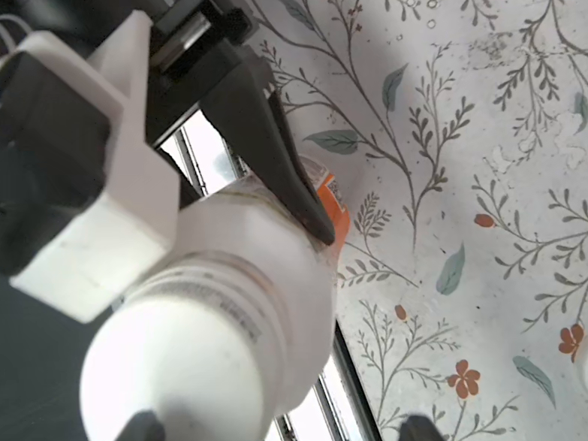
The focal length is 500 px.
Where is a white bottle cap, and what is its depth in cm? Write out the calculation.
Location: (185, 354)
Endpoints: (107, 321), (266, 427)
Apparent size = √((266 − 107)² + (427 − 321)²) = 191 px
True size ≈ 4.0 cm
Depth = focal length × true size ÷ apparent size = 500 × 4.0 ÷ 191 = 10.5 cm
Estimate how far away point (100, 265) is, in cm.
11.6
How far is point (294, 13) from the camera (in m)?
0.322
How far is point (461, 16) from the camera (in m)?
0.302
